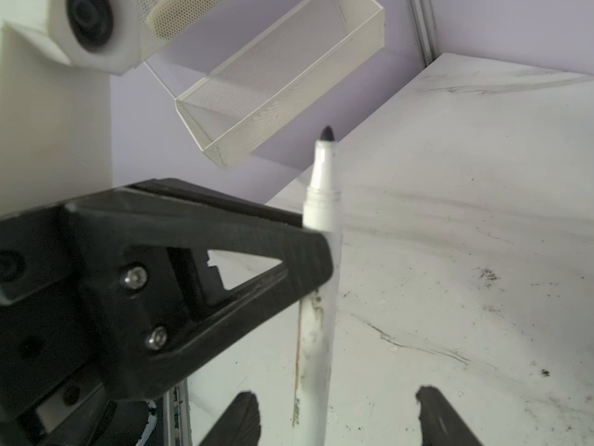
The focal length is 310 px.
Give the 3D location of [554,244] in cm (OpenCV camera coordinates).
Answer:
(26.9, 2.1, 29.2)

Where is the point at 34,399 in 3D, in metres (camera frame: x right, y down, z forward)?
(-0.074, 0.047, 0.097)

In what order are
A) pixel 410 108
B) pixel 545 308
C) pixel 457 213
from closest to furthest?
pixel 545 308, pixel 457 213, pixel 410 108

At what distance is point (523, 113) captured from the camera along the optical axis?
0.412 m

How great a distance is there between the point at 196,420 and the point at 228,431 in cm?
40.8

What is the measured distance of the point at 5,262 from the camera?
0.294 feet

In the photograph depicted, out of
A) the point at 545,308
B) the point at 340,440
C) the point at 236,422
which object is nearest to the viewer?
the point at 236,422

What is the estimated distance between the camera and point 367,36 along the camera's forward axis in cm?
45.0

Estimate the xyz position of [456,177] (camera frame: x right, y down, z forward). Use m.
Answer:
(0.227, -0.060, 0.413)

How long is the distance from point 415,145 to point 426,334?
0.306 meters

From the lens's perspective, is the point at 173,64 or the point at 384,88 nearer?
the point at 173,64

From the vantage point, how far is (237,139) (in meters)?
0.466

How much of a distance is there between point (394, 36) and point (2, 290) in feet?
2.335

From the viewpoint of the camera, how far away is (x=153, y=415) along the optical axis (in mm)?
435

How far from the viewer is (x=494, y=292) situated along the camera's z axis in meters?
0.299

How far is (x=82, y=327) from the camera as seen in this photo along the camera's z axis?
108mm

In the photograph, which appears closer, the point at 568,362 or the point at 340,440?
the point at 568,362

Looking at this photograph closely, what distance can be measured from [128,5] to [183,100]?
448 millimetres

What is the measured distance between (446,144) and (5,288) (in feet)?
1.650

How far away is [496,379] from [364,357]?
0.132 metres

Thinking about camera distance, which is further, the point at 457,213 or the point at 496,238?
the point at 457,213

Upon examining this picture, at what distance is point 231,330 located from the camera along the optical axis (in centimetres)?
10.7

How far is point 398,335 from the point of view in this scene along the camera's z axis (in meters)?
0.332
